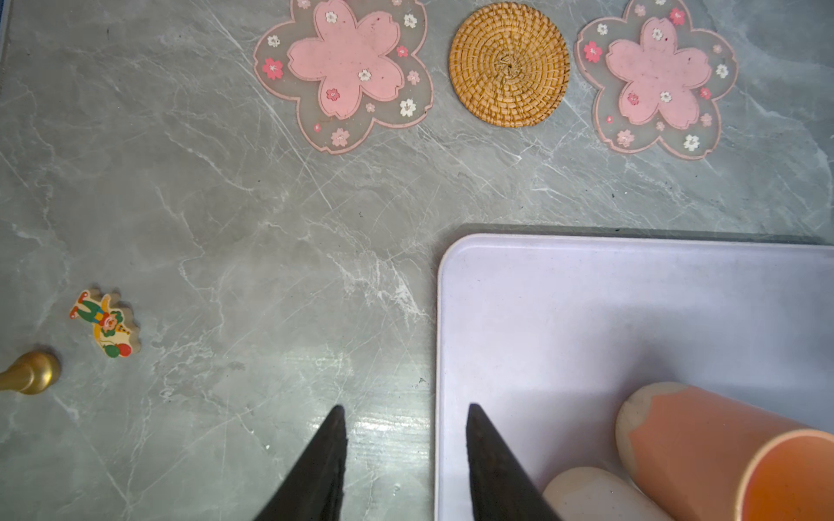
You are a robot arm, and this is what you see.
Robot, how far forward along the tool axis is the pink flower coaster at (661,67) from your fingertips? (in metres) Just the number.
0.252
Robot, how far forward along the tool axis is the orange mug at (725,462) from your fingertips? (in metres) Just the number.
0.033
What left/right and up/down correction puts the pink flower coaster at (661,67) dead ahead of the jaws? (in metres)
right: 0.235 / up: 0.112
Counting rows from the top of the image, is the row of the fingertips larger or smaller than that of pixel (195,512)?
smaller
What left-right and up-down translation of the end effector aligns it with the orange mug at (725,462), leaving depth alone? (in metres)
right: 0.175 / down: 0.079
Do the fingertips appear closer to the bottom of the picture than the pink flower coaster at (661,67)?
yes
